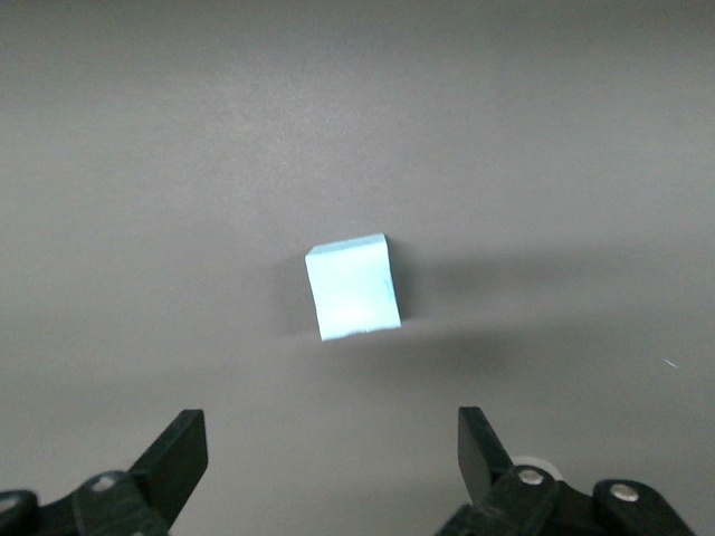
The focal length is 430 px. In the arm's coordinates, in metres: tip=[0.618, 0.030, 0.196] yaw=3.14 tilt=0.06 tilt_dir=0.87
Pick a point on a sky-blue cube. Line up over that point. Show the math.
Sky-blue cube: at (349, 270)
Going straight down, the gripper lands at: (355, 331)
Error right in the image ≈ -0.003 m
Error up in the image ≈ 0.044 m
Image right, in the arm's axes = (cos(yaw), sin(yaw)) = (cos(3.14), sin(3.14)) = (-1.000, 0.002)
Image up, in the arm's axes = (-sin(yaw), cos(yaw)) = (-0.002, -1.000)
Move = error right × image right + error up × image up = -0.003 × (-1.000, 0.002) + 0.044 × (-0.002, -1.000) = (0.003, -0.044) m
Goal = tip + move = (0.618, 0.030) + (0.003, -0.044) = (0.621, -0.014) m
Length of the move = √(0.003² + (-0.044)²) = 0.044 m
Lined up already (within 0.02 m)? 0.044 ≥ 0.02, so no
